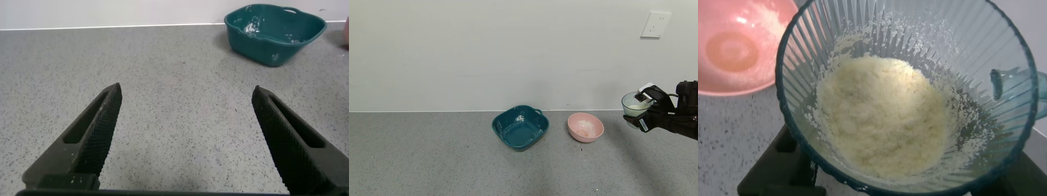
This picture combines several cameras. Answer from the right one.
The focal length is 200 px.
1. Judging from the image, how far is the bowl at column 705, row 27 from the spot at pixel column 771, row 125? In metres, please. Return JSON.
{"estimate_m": 0.138}
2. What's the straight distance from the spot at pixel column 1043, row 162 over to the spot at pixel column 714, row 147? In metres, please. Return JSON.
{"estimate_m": 0.764}
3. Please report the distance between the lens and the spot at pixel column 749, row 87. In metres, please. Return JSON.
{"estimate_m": 0.225}
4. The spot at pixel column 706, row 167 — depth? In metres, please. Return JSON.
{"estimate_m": 0.209}
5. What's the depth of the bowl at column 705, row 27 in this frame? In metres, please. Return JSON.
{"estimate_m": 0.231}
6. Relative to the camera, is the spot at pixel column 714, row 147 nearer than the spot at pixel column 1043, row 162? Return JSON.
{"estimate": true}
